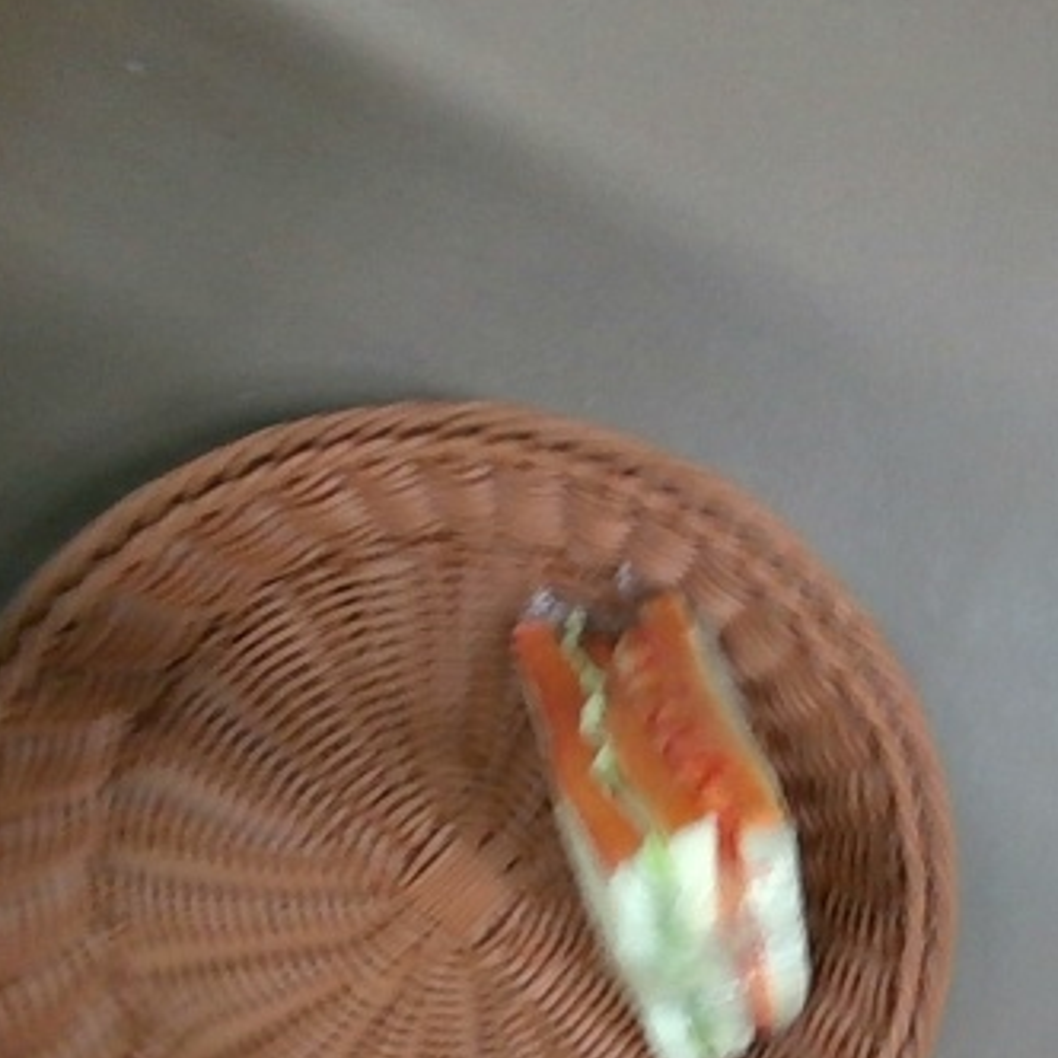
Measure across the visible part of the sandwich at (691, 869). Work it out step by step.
True span ≈ 13.5 cm
Endpoints: (594, 597), (753, 1041)
Span in the image = √((753 - 594)² + (1041 - 597)²) = 472 px
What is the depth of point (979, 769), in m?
0.42
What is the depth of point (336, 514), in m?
0.34
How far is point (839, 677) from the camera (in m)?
0.35
